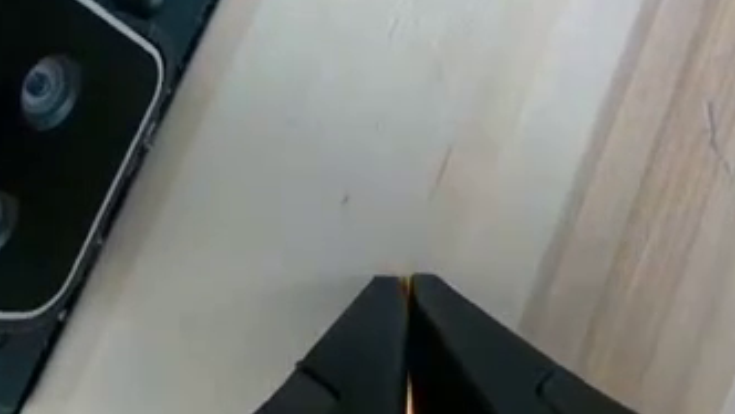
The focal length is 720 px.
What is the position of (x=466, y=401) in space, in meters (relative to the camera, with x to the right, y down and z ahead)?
(0.010, 0.020, 0.073)

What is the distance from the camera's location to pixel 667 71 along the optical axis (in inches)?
3.81

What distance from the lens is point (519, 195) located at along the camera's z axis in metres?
0.098

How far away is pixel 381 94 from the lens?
0.101 metres

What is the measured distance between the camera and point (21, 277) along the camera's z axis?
0.336 feet

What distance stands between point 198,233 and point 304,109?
2.4 cm

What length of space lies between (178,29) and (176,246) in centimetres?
3.4

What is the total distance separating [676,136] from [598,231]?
1.6 centimetres

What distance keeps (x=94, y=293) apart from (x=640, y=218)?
8.2 cm

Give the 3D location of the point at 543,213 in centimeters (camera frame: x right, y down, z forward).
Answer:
(2.3, 0.1, 9.7)

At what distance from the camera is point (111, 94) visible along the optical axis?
0.105 metres

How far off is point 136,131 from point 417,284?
5.0cm

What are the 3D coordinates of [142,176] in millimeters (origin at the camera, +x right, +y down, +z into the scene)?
(-33, -5, 106)

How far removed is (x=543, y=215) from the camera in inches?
3.82

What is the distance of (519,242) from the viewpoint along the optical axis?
97 millimetres

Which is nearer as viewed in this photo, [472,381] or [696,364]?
[472,381]

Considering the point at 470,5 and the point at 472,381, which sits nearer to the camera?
the point at 472,381

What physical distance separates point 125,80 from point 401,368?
0.199ft

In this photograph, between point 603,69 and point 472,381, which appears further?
point 603,69

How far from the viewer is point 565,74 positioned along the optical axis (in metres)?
0.098

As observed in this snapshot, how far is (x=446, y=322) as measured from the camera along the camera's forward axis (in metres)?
0.088
